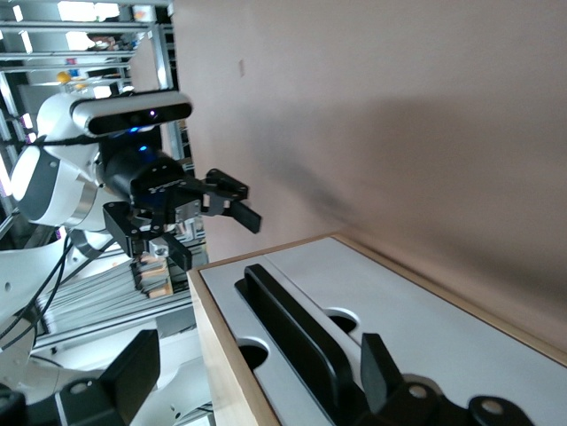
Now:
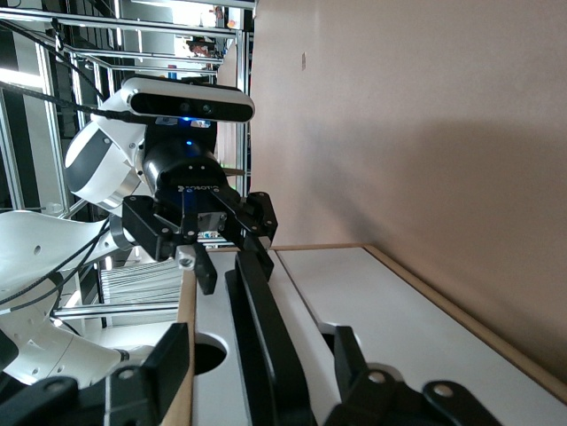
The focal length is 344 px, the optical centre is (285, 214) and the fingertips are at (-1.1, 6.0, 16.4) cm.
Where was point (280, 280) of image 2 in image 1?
[279, 280]
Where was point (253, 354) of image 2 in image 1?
[292, 347]
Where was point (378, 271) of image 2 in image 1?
[352, 256]
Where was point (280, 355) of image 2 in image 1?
[326, 345]
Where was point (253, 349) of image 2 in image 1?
[291, 343]
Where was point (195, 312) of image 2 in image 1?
[226, 321]
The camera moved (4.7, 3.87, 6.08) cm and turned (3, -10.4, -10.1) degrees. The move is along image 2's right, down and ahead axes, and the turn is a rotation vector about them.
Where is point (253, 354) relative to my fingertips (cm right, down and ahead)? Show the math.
In image 1: (292, 347)
Lens distortion: small
With the camera's turn undone = (292, 347) rotated by (-3, 10.4, 10.1) degrees = (330, 375)
Shift in x = 330 - 253 = 77 px
Pixels from centre = 330 - 285 = 45 px
Depth = (focal length * move right - pixels from centre * move ahead) / shift = (344 * 4.7 - 45 * 6.08) / 77 = (1616.8 - 273.6) / 77 = 1343.2 / 77 = 17.4 cm
Right of the camera = (x - centre x) * depth / focal length = (253 - 285) * 17.4 / 344 = -1.6 cm
Down from the camera = (y - centre y) * depth / focal length = (354 - 214) * 17.4 / 344 = 7.1 cm
From the fingertips = (right, down, depth) - fingertips = (-1.6, 7.1, 17.4) - (-1.1, 6.0, 16.4) = (-0.5, 1.1, 1.0) cm
Would the fingertips close on that exact spot? maybe
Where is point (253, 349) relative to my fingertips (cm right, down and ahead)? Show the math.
In image 1: (291, 343)
Lens distortion: small
With the camera's turn undone = (291, 343) rotated by (-3, 10.4, 10.1) degrees = (329, 371)
Shift in x = 329 - 253 = 76 px
Pixels from centre = 329 - 285 = 44 px
Depth = (focal length * move right - pixels from centre * move ahead) / shift = (344 * 4.7 - 44 * 6.08) / 76 = (1616.8 - 267.52) / 76 = 1349.28 / 76 = 17.8 cm
Right of the camera = (x - centre x) * depth / focal length = (253 - 285) * 17.8 / 344 = -1.7 cm
Down from the camera = (y - centre y) * depth / focal length = (349 - 214) * 17.8 / 344 = 7.0 cm
From the fingertips = (right, down, depth) - fingertips = (-1.7, 7.0, 17.8) - (-1.1, 6.0, 16.4) = (-0.6, 1.0, 1.4) cm
Would the fingertips close on that exact spot? maybe
